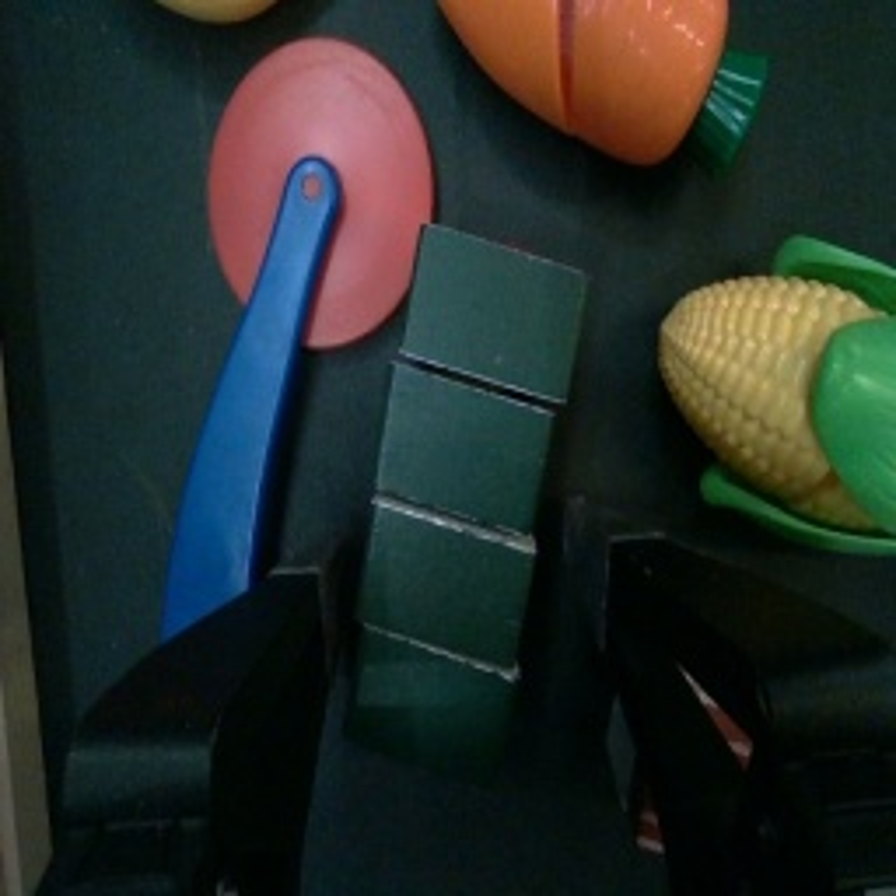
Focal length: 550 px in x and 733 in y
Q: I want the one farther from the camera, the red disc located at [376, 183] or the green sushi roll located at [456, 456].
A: red disc
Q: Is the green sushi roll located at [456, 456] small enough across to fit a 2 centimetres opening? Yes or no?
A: No.
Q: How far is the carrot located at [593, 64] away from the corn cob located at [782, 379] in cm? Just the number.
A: 6.3
